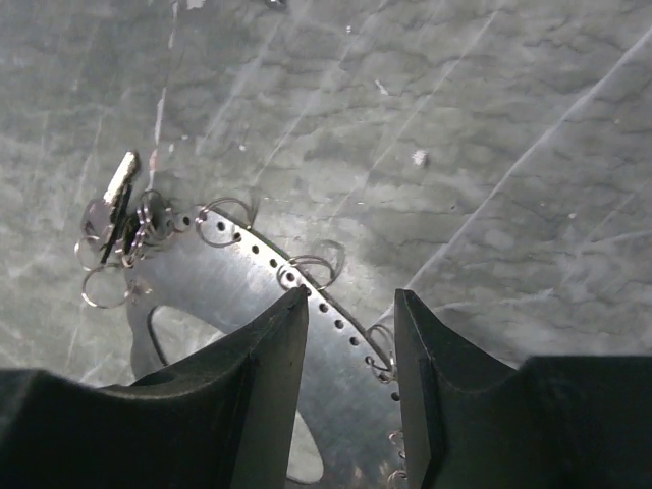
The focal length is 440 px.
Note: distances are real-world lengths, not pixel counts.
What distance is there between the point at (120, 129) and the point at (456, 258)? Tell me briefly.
Approximately 6.4 in.
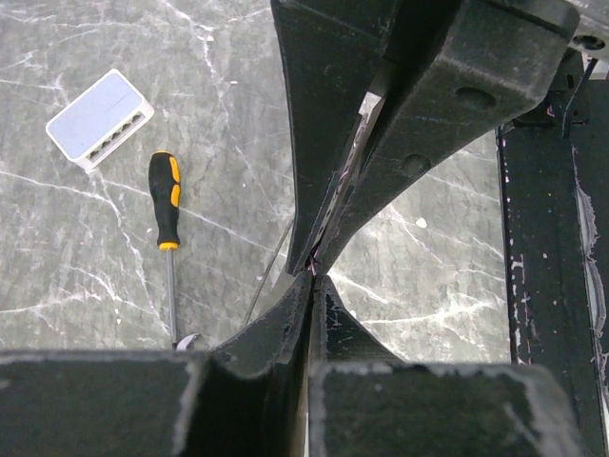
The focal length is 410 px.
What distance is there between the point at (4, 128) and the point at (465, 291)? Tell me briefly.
Approximately 21.9 in.
